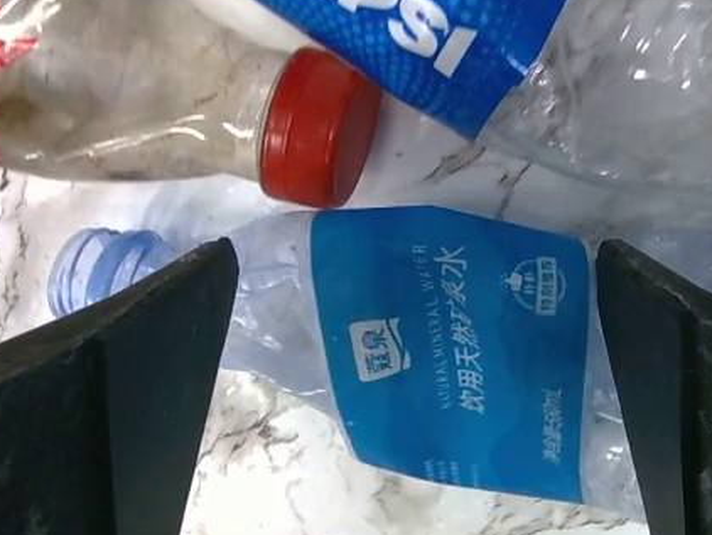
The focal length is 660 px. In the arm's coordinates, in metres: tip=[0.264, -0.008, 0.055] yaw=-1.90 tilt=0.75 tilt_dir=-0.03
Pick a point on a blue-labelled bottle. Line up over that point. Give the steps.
Blue-labelled bottle: pixel (620, 81)
Going straight down, the gripper lands at: (432, 240)
Error right in the image ≈ 0.044 m
Error up in the image ≈ 0.038 m
Image right, in the arm's axes = (cos(yaw), sin(yaw)) = (cos(-1.90), sin(-1.90)) = (-0.323, -0.946)
Image up, in the arm's axes = (-sin(yaw), cos(yaw)) = (0.946, -0.323)
Move = error right * image right + error up * image up = 0.044 * (-0.323, -0.946) + 0.038 * (0.946, -0.323) = (0.022, -0.054) m
New position = tip + move = (0.264, -0.008) + (0.022, -0.054) = (0.286, -0.062) m
Distance to move = sqrt(0.022^2 + (-0.054)^2) = 0.058 m
Already lined up (within 0.02 m)? 0.058 >= 0.02, so no
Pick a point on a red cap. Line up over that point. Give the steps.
Red cap: pixel (323, 108)
Going straight down, the gripper lands at: (432, 240)
Error right in the image ≈ -0.022 m
Error up in the image ≈ 0.033 m
Image right, in the arm's axes = (cos(yaw), sin(yaw)) = (cos(-1.90), sin(-1.90)) = (-0.323, -0.946)
Image up, in the arm's axes = (-sin(yaw), cos(yaw)) = (0.946, -0.323)
Move = error right * image right + error up * image up = -0.022 * (-0.323, -0.946) + 0.033 * (0.946, -0.323) = (0.038, 0.010) m
New position = tip + move = (0.264, -0.008) + (0.038, 0.010) = (0.302, 0.002) m
Distance to move = sqrt(0.038^2 + 0.010^2) = 0.039 m
Already lined up (within 0.02 m)? 0.039 >= 0.02, so no
